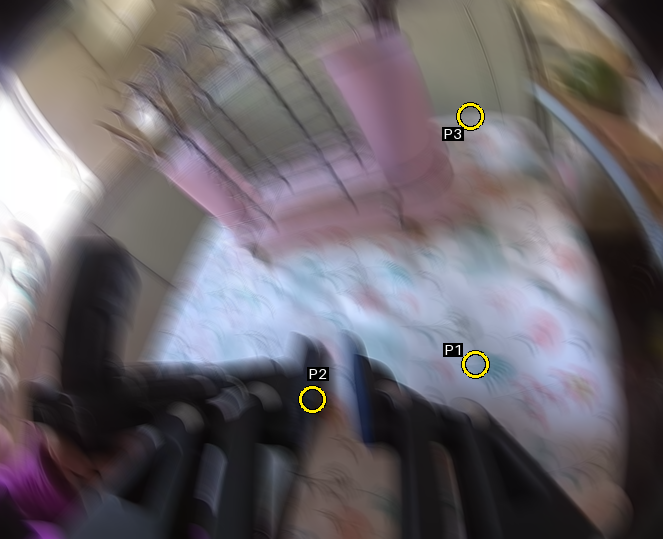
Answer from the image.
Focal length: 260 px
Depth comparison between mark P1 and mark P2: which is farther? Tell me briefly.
Probably mark P2.
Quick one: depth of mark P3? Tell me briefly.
Somewhere near 28in.
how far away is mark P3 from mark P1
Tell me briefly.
The distance is about 39in.
